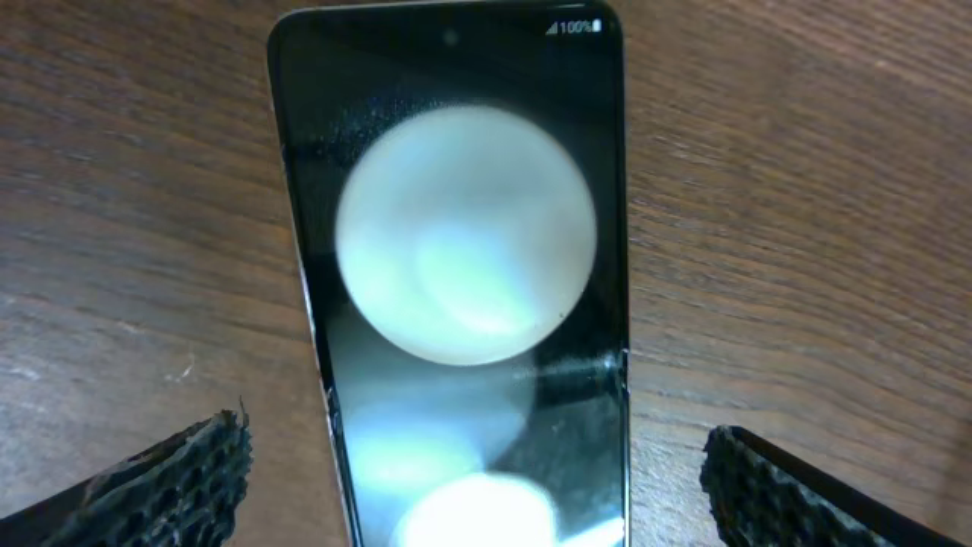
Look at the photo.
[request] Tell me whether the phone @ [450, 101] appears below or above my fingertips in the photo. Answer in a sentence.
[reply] In the photo, the phone @ [450, 101] is above the fingertips.
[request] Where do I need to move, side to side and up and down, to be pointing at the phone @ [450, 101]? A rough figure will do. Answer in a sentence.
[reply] Correction is 0 inches to the left and 2 inches up.
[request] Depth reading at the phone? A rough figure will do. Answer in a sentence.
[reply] It's 4 inches away.
